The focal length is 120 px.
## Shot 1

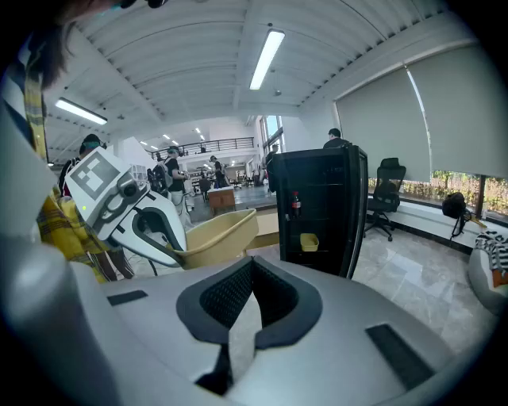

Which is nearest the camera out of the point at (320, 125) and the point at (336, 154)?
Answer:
The point at (336, 154)
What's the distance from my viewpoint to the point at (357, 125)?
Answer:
About 162.4 cm
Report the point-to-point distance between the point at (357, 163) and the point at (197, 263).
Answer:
About 58.5 cm
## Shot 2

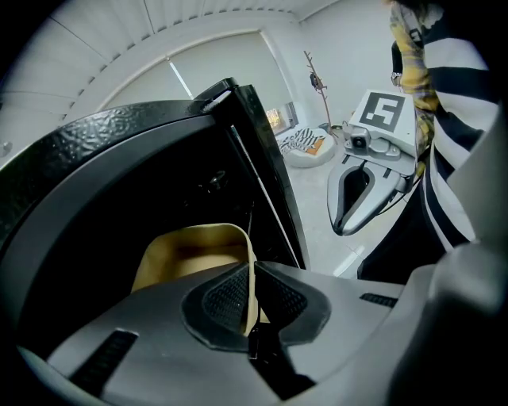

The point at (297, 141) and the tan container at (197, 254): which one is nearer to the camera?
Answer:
The tan container at (197, 254)
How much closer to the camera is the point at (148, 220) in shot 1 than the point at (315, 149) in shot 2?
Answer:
126.6 cm
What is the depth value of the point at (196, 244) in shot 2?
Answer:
About 14.2 cm
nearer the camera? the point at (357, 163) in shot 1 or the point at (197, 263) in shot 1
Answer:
The point at (197, 263) in shot 1
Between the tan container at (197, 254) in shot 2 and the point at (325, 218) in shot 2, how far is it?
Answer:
About 107.7 cm
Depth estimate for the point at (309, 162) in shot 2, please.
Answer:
About 146.6 cm
